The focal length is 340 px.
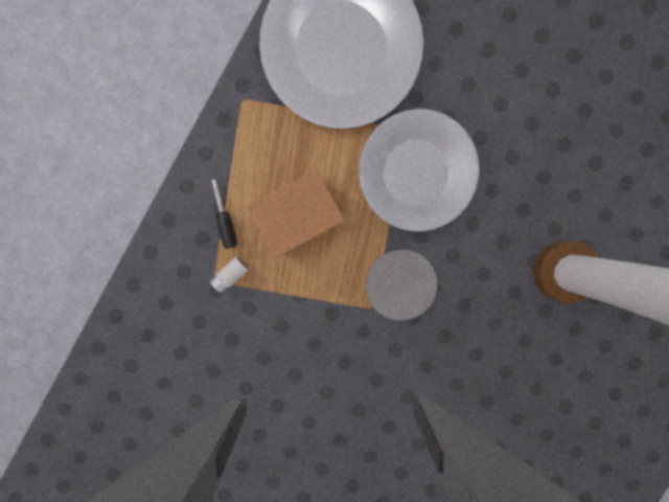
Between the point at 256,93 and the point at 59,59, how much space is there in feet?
4.55

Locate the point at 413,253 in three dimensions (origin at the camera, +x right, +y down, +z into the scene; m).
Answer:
(0.115, 0.004, 0.495)

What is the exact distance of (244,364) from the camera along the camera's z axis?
0.51 m

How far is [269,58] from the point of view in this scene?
0.46m

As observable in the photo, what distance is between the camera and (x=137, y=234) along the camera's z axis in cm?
49.2

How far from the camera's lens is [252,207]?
0.41m

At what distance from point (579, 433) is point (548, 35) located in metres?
0.59

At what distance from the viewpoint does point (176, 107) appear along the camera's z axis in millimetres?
1346

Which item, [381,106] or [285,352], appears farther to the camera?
[285,352]

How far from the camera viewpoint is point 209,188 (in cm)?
48.8

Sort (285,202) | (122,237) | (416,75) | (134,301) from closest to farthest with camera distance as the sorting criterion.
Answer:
(285,202) < (416,75) < (134,301) < (122,237)

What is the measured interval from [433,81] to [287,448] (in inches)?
22.93

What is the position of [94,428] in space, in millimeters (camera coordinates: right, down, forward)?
(-362, 267, 513)

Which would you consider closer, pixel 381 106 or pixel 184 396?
pixel 381 106

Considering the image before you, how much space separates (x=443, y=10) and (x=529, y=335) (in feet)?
1.59

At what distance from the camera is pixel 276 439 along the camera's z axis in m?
0.52

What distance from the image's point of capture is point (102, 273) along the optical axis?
1.39 m
